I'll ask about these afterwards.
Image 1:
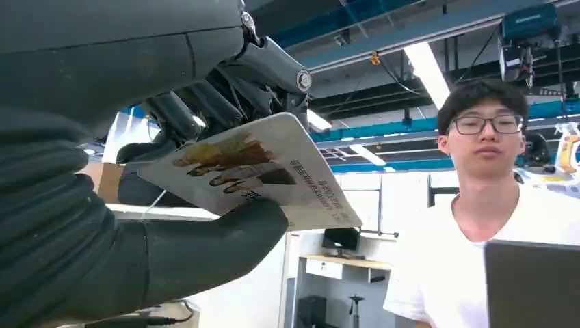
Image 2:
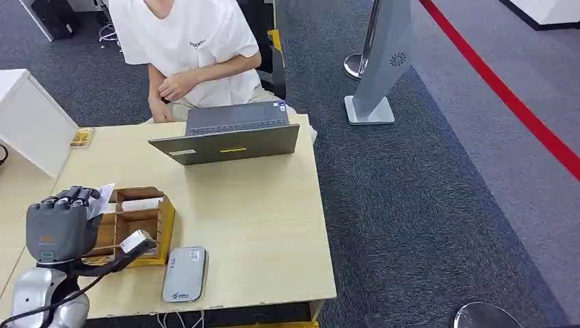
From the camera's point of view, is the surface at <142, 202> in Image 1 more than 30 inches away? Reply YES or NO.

NO

